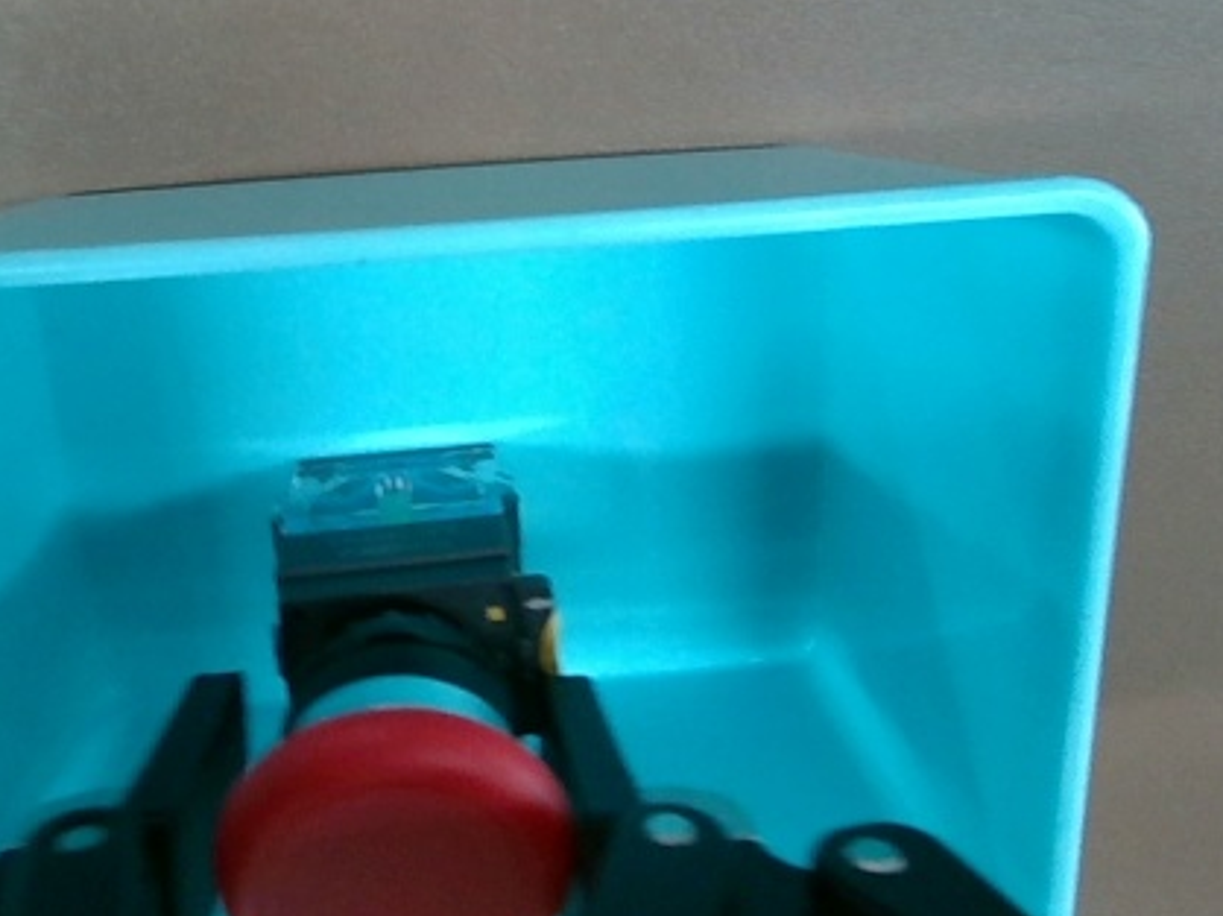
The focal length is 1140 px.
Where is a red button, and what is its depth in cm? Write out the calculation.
Position in the image: (405, 867)
Opposite edges: (217, 851), (574, 851)
Size in the image = 574 - 217 = 357 px
Physical size: about 3.7 cm
Distance = focal length * physical size / size in the image = 1140 * 3.7 / 357 = 11.8 cm
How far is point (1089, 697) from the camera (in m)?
0.130
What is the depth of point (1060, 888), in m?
0.136
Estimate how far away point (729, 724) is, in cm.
20.0
